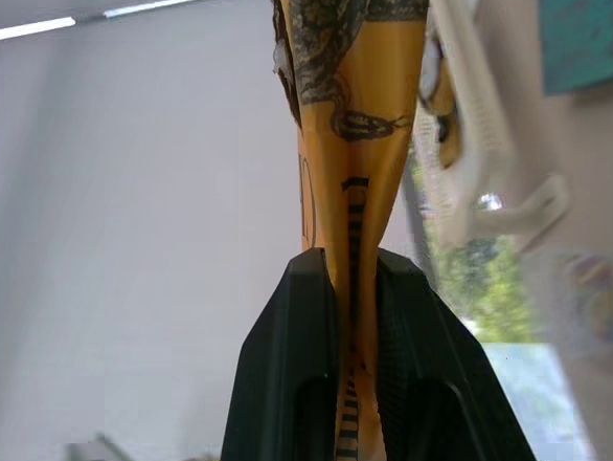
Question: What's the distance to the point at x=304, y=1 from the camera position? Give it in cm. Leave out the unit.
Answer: 6.4

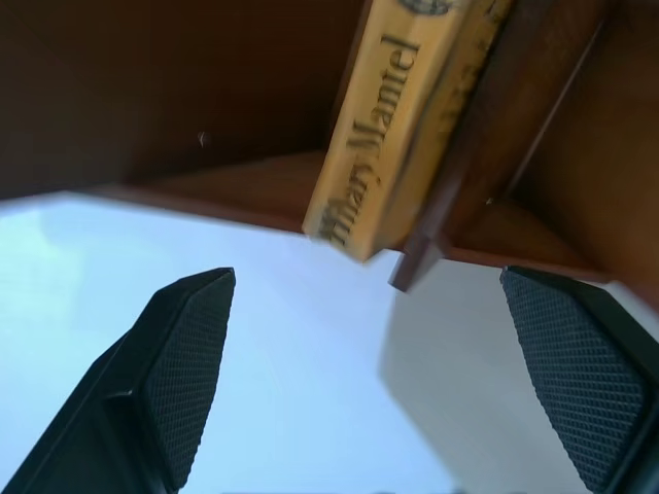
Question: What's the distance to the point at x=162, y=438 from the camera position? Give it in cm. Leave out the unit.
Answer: 6.7

